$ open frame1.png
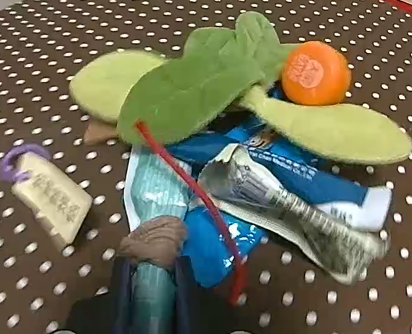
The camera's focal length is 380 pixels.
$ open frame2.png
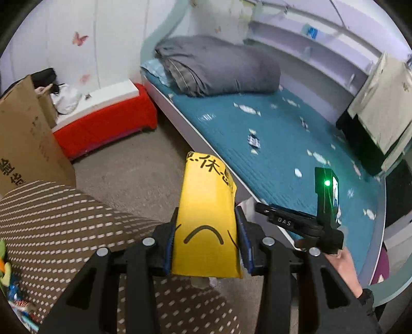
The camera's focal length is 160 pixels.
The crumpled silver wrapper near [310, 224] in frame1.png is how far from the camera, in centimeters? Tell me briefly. Around 12.7 cm.
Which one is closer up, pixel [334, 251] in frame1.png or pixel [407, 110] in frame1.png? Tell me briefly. Pretty sure it's pixel [334, 251] in frame1.png.
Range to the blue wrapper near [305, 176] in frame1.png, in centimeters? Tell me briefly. About 13.0 cm from the camera.
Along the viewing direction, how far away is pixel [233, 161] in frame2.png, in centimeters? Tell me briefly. Estimated at 59.3 cm.
